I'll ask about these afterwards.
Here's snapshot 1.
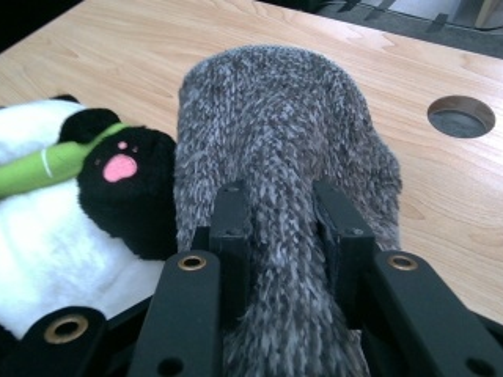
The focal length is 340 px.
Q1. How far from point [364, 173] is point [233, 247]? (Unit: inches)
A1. 3.9

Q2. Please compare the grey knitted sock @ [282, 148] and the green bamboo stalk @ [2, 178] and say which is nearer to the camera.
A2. grey knitted sock

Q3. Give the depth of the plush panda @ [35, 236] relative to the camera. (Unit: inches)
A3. 6.0

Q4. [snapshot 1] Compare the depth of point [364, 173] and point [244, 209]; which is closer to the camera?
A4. point [244, 209]

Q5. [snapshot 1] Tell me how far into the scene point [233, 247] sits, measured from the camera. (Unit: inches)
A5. 3.1

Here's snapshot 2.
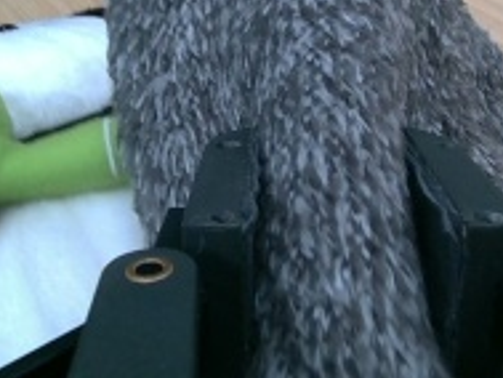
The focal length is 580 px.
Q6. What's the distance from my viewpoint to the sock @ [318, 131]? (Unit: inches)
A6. 3.6

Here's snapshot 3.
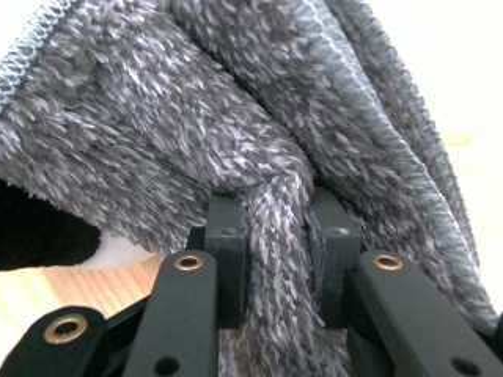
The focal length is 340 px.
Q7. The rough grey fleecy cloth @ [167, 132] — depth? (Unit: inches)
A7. 3.7

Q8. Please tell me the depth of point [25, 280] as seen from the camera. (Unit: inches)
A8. 7.1

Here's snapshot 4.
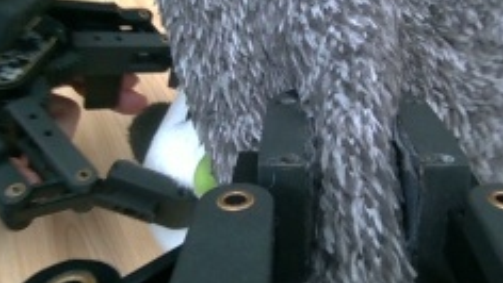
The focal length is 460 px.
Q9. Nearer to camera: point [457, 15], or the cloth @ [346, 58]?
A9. cloth @ [346, 58]

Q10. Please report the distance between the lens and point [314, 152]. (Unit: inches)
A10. 3.4

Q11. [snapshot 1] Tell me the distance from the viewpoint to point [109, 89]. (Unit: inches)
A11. 15.0

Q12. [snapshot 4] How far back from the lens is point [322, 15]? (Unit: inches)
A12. 3.5

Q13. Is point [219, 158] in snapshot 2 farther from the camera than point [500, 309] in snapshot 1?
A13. No.

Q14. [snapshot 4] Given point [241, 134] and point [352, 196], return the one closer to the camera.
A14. point [352, 196]

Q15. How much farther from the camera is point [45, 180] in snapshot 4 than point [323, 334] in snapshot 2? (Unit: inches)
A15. 4.6

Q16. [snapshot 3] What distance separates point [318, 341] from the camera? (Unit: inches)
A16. 3.2

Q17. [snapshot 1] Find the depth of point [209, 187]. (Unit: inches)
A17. 4.5

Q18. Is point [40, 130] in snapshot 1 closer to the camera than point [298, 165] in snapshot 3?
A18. No.

